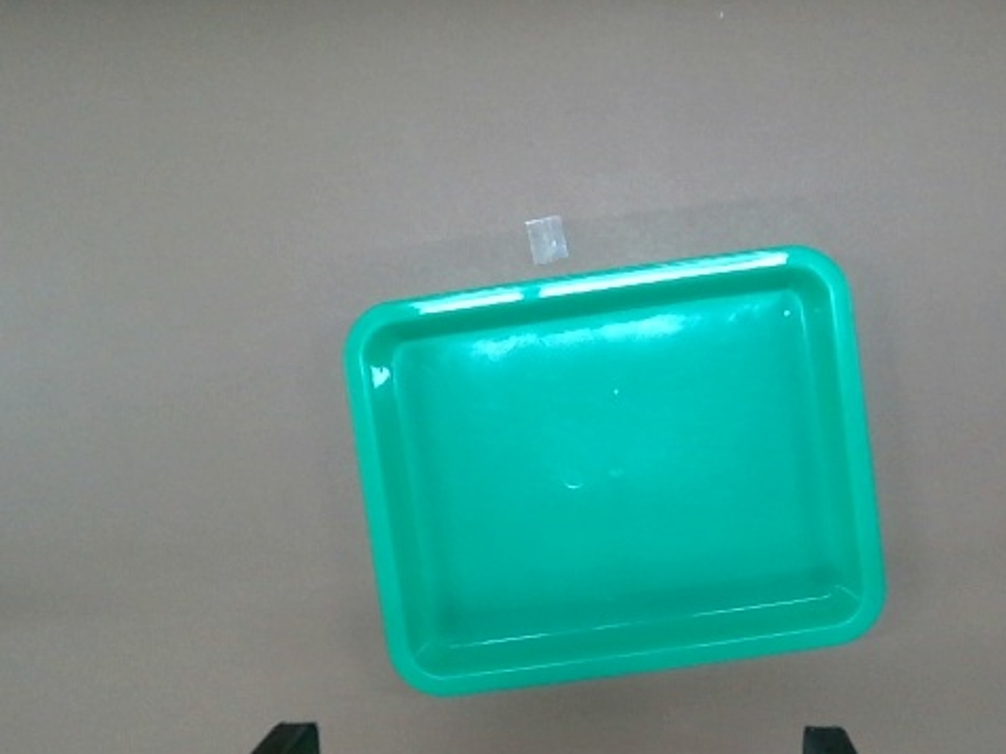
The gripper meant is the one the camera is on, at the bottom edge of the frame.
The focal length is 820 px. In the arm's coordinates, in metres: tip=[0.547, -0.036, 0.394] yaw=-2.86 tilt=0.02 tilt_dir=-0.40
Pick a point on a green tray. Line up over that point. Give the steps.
Green tray: at (616, 463)
Spot straight below the gripper: (612, 482)
Error right in the picture ≈ 0.003 m
Error up in the picture ≈ 0.013 m
Picture right, in the arm's axes = (cos(yaw), sin(yaw)) = (cos(-2.86), sin(-2.86)) = (-0.961, -0.278)
Picture up, in the arm's axes = (-sin(yaw), cos(yaw)) = (0.278, -0.961)
Move = error right × picture right + error up × picture up = 0.003 × (-0.961, -0.278) + 0.013 × (0.278, -0.961) = (0.001, -0.013) m
Target = tip + move = (0.547, -0.036) + (0.001, -0.013) = (0.548, -0.049) m
Length of the move = √(0.001² + (-0.013)²) = 0.013 m
Already lined up (within 0.02 m)? 0.013 < 0.02, so yes
